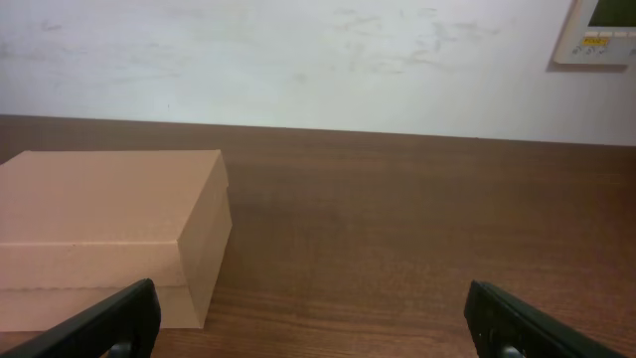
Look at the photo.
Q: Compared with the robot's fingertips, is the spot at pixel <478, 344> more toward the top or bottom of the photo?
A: bottom
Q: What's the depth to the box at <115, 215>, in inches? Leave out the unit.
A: 9.2
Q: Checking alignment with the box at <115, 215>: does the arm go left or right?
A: left
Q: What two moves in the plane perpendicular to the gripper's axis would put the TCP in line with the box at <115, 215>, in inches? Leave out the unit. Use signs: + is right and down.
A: [-5.8, 2.0]
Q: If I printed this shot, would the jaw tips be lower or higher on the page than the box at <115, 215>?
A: lower
